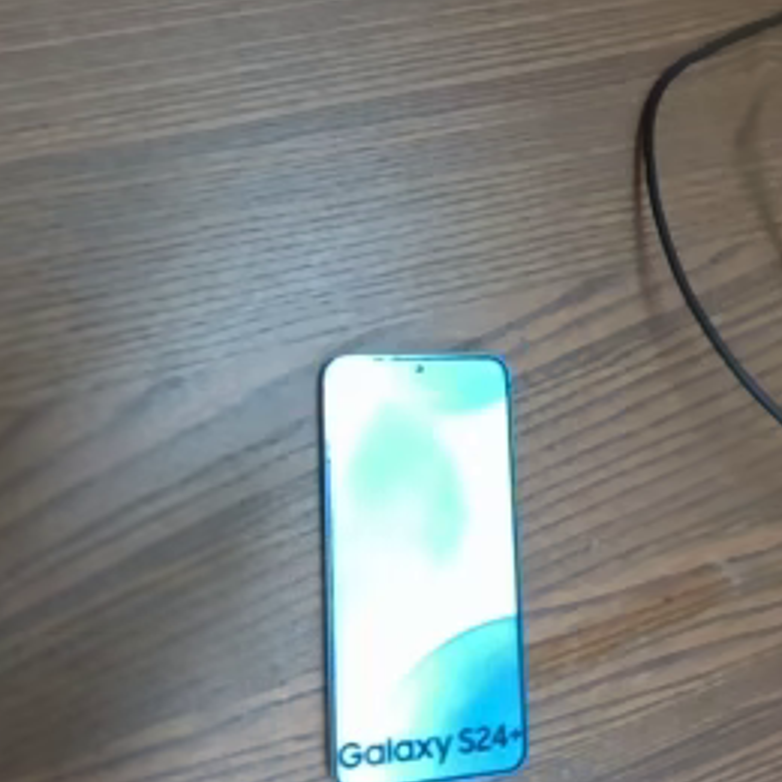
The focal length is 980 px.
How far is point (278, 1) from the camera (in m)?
0.40
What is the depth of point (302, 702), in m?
0.36
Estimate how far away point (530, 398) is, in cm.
40.4
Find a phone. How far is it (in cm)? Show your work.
Location: (416, 410)
Opposite edges: (325, 574), (515, 569)
Size in pixels = √((515 − 325)² + (574 − 569)²) = 190 px
Actual size ≈ 7.4 cm
Depth = focal length × actual size ÷ size in pixels = 980 × 7.4 ÷ 190 = 38.2 cm
